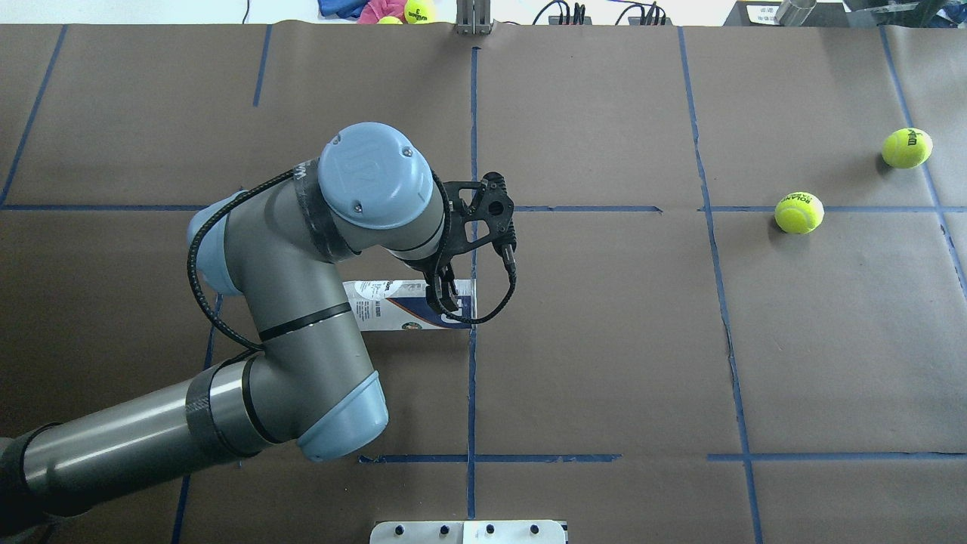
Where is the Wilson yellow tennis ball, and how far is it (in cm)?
(904, 147), 89.0 cm
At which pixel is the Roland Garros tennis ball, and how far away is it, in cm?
(796, 212), 83.7 cm
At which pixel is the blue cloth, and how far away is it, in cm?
(329, 9), 117.7 cm
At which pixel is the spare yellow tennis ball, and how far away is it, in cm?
(416, 11), 111.9 cm
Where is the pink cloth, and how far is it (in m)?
(375, 10), 1.160 m
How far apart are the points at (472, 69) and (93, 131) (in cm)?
68.9
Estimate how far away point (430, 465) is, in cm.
75.5
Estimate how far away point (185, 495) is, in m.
0.734
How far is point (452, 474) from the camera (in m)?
0.750
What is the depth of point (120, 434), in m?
0.413
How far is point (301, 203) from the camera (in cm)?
39.8
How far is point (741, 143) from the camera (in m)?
0.947
